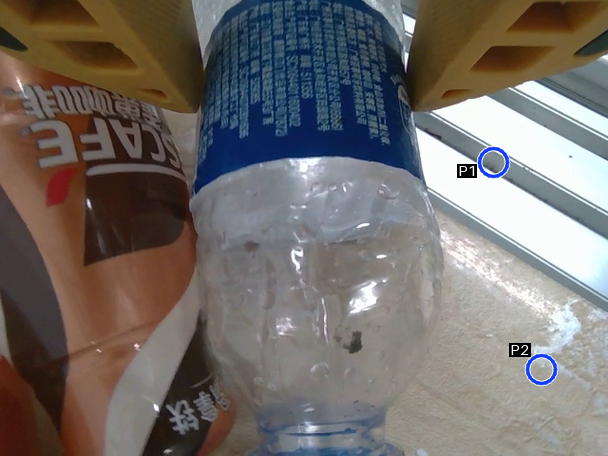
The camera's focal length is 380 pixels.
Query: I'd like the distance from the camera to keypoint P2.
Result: The depth of keypoint P2 is 0.106 m.
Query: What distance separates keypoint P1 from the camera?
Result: In this image, the depth of keypoint P1 is roughly 0.144 m.
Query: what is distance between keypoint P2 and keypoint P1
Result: As the crow flies, keypoint P2 to keypoint P1 is 0.076 m.
